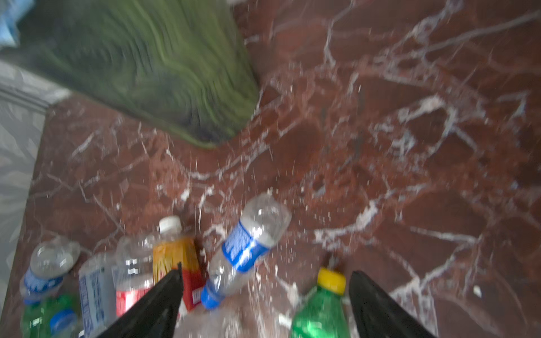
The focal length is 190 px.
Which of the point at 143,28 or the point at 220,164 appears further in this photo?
the point at 220,164

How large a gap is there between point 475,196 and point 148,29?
356mm

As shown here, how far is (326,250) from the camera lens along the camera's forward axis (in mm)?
246

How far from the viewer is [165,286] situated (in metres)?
0.080

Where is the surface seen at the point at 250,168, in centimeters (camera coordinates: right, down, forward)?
(-2.1, -0.3, 31.0)

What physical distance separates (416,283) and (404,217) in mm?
66

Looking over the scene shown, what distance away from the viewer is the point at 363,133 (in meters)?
0.261

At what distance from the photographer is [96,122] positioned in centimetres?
49.7

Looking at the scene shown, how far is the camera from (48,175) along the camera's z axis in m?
0.524

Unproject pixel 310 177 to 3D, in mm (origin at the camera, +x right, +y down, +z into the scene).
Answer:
(66, 9, 274)

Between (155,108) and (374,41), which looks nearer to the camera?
(155,108)

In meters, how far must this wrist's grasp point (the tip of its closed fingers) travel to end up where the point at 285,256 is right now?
0.181

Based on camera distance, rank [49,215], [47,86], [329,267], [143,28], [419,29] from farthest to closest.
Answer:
[47,86]
[49,215]
[419,29]
[329,267]
[143,28]

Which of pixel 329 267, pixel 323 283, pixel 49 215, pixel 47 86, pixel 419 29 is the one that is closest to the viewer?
pixel 323 283

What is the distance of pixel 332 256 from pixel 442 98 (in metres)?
0.231

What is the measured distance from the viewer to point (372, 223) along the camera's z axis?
0.235 meters

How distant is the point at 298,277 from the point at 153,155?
352mm

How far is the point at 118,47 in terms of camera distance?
6.09 inches

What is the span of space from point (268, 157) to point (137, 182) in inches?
11.34

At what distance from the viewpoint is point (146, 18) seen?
0.151 meters

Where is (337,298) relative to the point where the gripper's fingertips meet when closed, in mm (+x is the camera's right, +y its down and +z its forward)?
(83, 81, 115)

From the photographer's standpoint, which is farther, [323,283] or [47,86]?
[47,86]

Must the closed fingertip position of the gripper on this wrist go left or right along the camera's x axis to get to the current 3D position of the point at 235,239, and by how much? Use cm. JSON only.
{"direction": "left", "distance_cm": 3.4}

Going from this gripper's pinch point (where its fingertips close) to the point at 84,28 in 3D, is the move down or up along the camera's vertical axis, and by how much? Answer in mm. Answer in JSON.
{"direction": "up", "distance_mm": 146}

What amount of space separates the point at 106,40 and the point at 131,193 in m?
0.323

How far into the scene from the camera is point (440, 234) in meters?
0.210

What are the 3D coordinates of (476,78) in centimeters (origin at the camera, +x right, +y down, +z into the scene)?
(25.8, -10.5, 23.0)
